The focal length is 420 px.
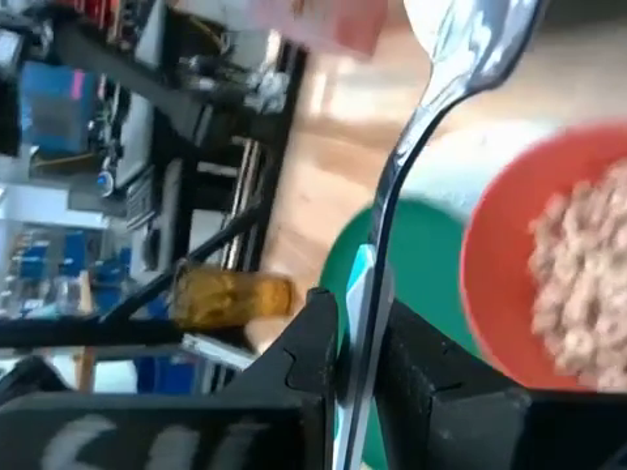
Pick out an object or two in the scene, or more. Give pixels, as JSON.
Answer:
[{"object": "spoon", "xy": [387, 199]}]

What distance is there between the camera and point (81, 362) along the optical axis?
1.945m

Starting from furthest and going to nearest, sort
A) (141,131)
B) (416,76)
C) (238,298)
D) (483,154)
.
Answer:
(141,131) > (238,298) > (416,76) > (483,154)

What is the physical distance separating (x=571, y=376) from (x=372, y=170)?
0.308m

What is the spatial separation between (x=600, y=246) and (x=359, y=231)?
25.3 centimetres

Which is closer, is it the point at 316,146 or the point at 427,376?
the point at 427,376

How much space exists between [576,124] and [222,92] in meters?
0.472

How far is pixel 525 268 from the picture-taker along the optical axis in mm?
285

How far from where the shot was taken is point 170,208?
0.991 meters

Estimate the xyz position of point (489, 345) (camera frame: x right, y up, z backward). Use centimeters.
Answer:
(10.7, -6.7, -25.8)

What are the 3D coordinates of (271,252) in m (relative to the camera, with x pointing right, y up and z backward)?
(-0.072, -0.030, -0.710)

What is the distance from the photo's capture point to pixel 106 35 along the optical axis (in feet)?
2.091

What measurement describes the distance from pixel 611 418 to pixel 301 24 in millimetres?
503

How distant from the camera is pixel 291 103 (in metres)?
0.688

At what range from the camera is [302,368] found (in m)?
0.065

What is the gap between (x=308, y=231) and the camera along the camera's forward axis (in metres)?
0.610

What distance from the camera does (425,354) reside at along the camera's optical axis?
0.231 ft

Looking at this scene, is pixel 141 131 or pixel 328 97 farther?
pixel 141 131
